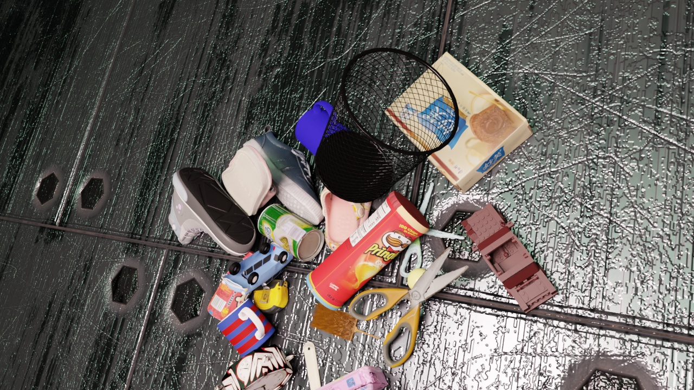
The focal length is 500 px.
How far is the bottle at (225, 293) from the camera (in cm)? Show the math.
Opposite edges: (253, 253), (209, 302)
Actual size parallel to the image plane ≈ 12.7 cm
Apparent size = √((253 − 209)² + (302 − 253)²) = 66 px
Depth = focal length × actual size / apparent size = 500 × 12.7 / 66 = 96.2 cm
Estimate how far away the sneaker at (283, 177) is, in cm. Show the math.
Opposite edges: (263, 133), (320, 222)
Actual size parallel to the image plane ≈ 20.7 cm
Apparent size = √((320 − 263)² + (222 − 133)²) = 106 px
Depth = focal length × actual size / apparent size = 500 × 20.7 / 106 = 97.6 cm
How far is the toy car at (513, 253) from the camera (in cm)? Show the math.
Opposite edges: (476, 211), (537, 306)
Actual size parallel to the image plane ≈ 17.1 cm
Apparent size = √((537 − 476)² + (306 − 211)²) = 113 px
Depth = focal length × actual size / apparent size = 500 × 17.1 / 113 = 75.7 cm
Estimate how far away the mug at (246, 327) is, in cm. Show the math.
Opposite edges: (232, 311), (260, 346)
Actual size parallel to the image plane ≈ 8.0 cm
Apparent size = √((260 − 232)² + (346 − 311)²) = 45 px
Depth = focal length × actual size / apparent size = 500 × 8.0 / 45 = 88.9 cm
